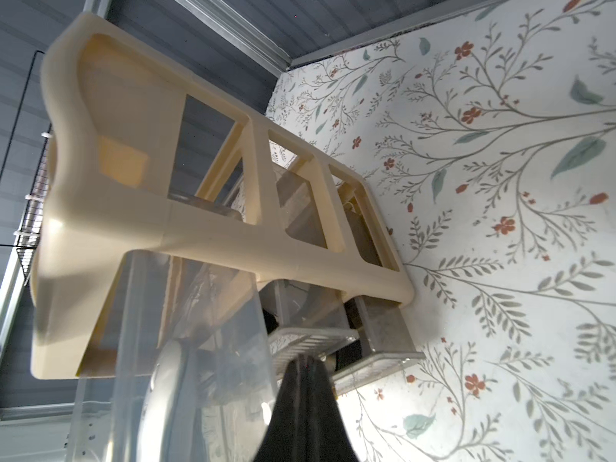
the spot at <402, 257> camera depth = 26.4 centimetres
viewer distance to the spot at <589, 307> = 15.7 centimetres
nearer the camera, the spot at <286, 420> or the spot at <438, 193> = The spot at <286, 420>
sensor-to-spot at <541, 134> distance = 19.5 centimetres
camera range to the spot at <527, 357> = 17.4 centimetres
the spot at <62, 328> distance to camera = 15.5 centimetres
